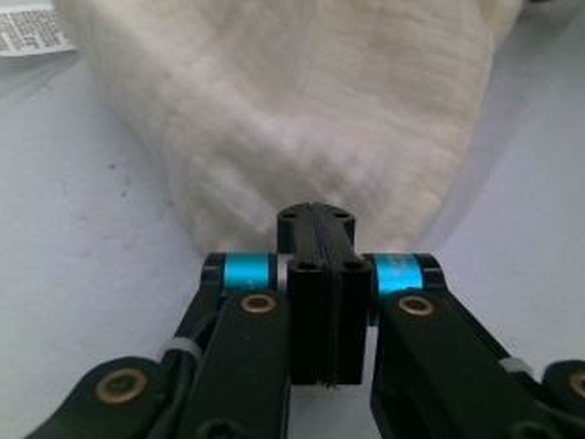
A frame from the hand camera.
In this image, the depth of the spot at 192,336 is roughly 7cm.
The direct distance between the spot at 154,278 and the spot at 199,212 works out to 3cm.
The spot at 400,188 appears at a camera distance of 11cm.
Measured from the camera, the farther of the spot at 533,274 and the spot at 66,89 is the spot at 66,89.
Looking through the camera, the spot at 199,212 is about 11cm away.
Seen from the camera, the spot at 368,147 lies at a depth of 12cm.
